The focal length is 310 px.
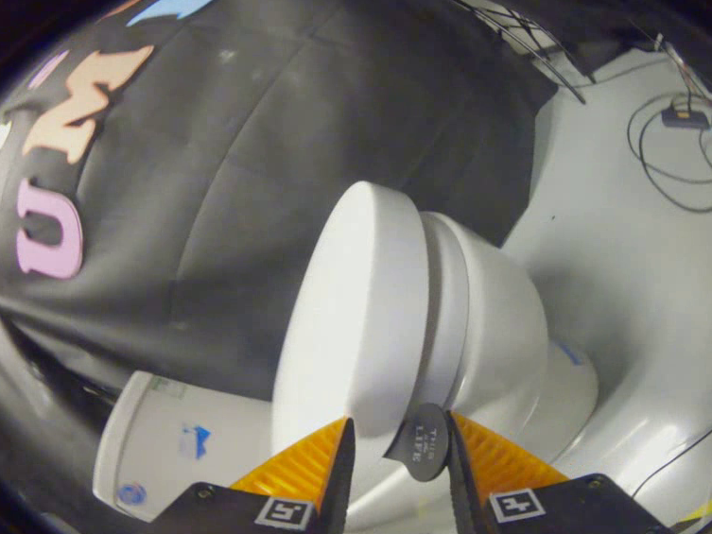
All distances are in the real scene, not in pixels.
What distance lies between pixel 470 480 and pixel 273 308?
732 mm

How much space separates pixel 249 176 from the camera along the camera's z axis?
0.62 meters

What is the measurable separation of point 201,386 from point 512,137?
1.22 meters

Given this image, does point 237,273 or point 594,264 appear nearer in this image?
point 594,264

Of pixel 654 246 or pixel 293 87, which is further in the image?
pixel 293 87

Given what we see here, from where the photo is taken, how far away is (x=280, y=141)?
0.60 meters

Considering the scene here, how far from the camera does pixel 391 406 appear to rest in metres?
0.14

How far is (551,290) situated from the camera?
0.57m

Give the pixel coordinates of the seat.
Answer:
(448,301)

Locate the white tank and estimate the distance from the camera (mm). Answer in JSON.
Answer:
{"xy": [181, 432], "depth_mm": 385}

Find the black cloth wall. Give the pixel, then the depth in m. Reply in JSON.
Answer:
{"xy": [237, 168], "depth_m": 0.609}

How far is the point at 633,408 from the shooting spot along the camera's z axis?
11.01 inches

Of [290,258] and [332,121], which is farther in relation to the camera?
[290,258]

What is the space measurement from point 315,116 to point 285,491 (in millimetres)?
683

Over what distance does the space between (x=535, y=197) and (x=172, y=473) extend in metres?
1.05

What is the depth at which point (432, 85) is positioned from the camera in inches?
23.07

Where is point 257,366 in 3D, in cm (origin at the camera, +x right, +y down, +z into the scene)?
(-29.3, 31.8, 82.7)

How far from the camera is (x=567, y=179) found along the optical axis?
63.6cm

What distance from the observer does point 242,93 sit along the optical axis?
1.762 ft

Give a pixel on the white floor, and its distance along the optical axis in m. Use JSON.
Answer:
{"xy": [634, 263], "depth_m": 0.403}

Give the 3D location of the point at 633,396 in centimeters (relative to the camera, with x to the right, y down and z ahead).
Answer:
(42.5, 21.7, 29.2)

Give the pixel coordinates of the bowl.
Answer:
(507, 329)
